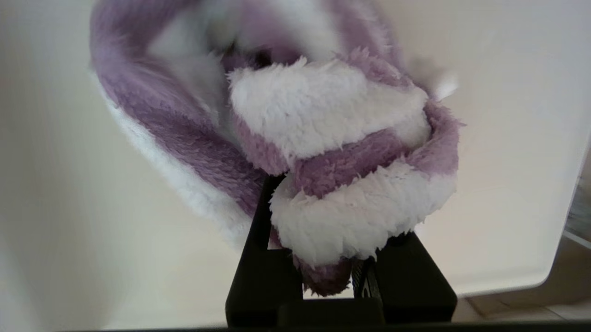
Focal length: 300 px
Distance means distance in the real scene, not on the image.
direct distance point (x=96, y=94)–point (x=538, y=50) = 26.9 centimeters
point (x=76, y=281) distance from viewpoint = 20.9 centimeters
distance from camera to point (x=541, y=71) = 18.6 centimeters
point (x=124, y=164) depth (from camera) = 19.0 centimeters
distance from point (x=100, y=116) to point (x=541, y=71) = 27.5 centimeters
